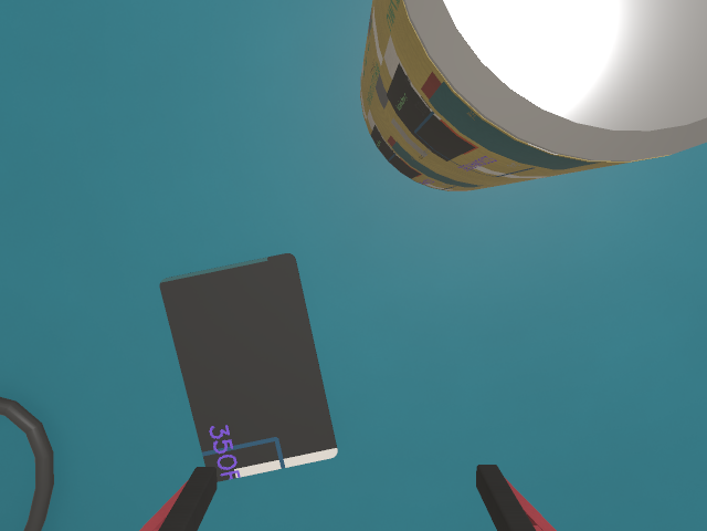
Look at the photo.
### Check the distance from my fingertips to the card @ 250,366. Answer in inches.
Distance is 2.4 inches.

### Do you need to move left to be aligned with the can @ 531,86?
no

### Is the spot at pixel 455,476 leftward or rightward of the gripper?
Should be right.

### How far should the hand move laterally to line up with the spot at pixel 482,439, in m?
About 0.056 meters right, I think.

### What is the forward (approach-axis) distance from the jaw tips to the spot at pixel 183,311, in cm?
About 3.9 centimeters along the axis.

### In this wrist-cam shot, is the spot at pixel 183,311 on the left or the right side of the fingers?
Should be left.

